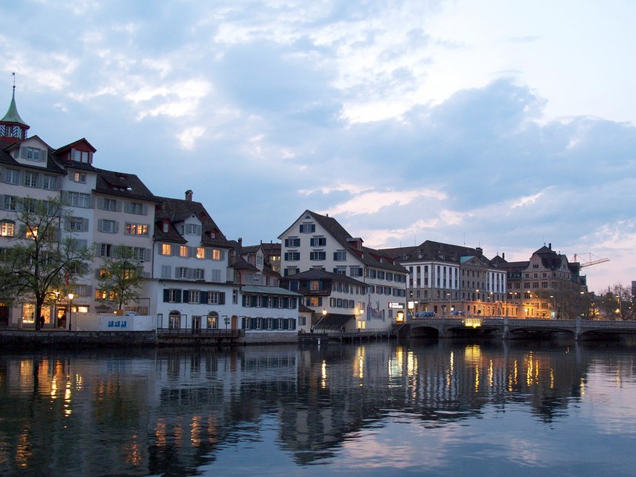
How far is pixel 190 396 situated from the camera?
110ft

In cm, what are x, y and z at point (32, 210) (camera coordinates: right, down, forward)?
(-2947, -290, 7555)

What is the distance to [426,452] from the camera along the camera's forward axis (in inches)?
818

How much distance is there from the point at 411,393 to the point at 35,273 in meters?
47.2

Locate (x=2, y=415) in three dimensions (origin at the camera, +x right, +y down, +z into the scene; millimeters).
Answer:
(-11571, 6497, 26646)

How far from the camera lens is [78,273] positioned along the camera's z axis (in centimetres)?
7488

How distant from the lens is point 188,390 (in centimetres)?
3598

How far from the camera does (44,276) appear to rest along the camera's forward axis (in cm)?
7444

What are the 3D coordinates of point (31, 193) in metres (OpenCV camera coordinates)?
(-31.32, -4.86, 80.13)

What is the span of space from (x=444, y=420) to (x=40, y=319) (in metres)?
55.1

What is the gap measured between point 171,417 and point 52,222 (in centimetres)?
5804

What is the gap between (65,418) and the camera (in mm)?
25889

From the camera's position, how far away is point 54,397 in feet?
105

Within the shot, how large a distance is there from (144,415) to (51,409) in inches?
154

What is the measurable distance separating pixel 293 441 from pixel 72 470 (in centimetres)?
683

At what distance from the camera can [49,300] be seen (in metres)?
75.3

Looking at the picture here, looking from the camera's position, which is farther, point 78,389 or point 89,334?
point 89,334

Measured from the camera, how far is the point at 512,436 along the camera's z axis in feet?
77.1

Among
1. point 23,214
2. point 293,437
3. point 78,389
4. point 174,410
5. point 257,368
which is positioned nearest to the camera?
point 293,437

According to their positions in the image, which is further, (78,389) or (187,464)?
(78,389)

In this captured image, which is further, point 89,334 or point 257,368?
point 89,334

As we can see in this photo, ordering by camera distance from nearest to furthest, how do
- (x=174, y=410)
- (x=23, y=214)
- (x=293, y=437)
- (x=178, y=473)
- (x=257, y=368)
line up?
(x=178, y=473), (x=293, y=437), (x=174, y=410), (x=257, y=368), (x=23, y=214)

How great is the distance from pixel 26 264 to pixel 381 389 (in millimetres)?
46520
